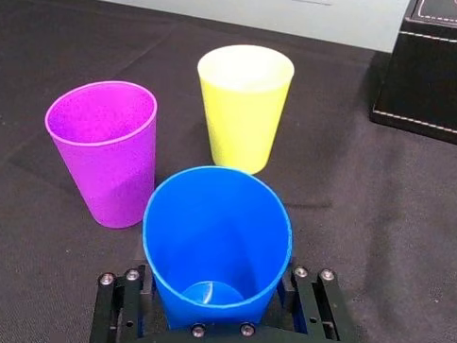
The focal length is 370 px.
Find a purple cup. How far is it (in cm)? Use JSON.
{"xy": [101, 125], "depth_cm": 25.2}
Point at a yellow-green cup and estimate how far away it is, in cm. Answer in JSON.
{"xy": [245, 78], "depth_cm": 28.2}
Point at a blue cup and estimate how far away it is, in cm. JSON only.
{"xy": [216, 236], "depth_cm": 18.6}
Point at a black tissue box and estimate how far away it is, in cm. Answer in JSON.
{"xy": [434, 88], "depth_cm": 28.6}
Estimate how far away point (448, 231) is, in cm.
23.8
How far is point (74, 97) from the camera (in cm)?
23.1
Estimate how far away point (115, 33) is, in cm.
50.1
